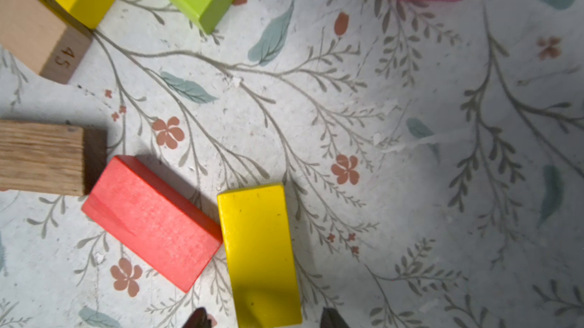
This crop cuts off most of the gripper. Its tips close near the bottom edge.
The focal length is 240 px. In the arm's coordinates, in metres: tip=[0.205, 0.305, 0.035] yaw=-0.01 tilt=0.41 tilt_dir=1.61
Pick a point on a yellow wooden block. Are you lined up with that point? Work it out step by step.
Yellow wooden block: at (259, 254)
Spot straight below the gripper: (269, 303)
Error right in the picture: about -0.004 m
Error up in the picture: about 0.021 m
Picture right, in the arm's axes = (cos(yaw), sin(yaw)) = (cos(-0.01), sin(-0.01)) = (1.000, -0.010)
Picture up, in the arm's axes = (-sin(yaw), cos(yaw)) = (0.010, 1.000)
Move = error right * picture right + error up * picture up = -0.004 * (1.000, -0.010) + 0.021 * (0.010, 1.000) = (-0.004, 0.021) m
Target = tip + move = (0.205, 0.305) + (-0.004, 0.021) = (0.201, 0.326) m
Distance to move = sqrt((-0.004)^2 + 0.021^2) = 0.021 m
Lined up (within 0.02 m)? 0.021 >= 0.02, so no
